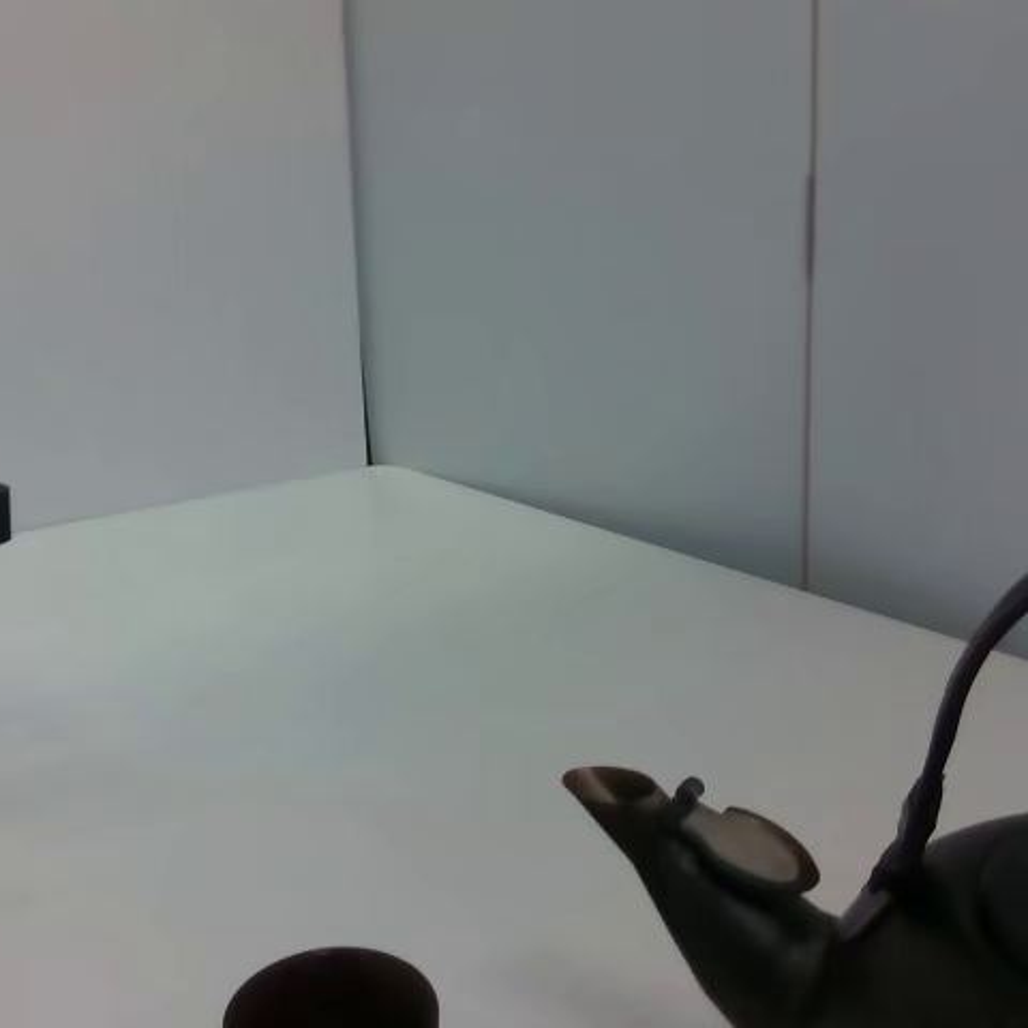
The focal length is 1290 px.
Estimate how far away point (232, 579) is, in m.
0.724
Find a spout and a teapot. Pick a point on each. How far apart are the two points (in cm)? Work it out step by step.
Spout: pixel (724, 877), depth ~ 25.0 cm
Teapot: pixel (926, 951), depth ~ 22.7 cm
Offset across the image ~ 2.9 cm
Depth offset = 25.0 - 22.7 = 2.3 cm
Total distance = sqrt(offset across the image**2 + depth offset**2) = sqrt(2.9**2 + 2.3**2) = 3.7 cm
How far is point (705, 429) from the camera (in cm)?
70.4
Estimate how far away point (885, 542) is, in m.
0.628
